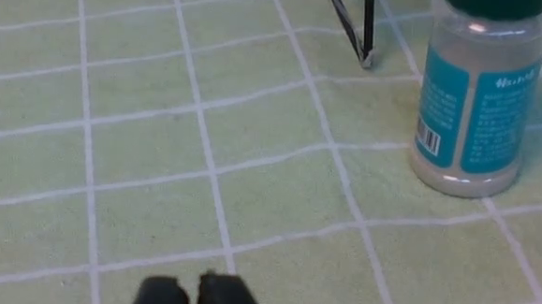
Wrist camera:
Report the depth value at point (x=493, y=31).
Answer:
269 millimeters
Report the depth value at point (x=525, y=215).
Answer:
312 millimeters
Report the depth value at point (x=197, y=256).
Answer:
298 millimeters
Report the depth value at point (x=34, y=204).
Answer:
317 millimeters
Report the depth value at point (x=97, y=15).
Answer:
407 millimeters
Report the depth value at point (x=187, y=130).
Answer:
345 millimeters
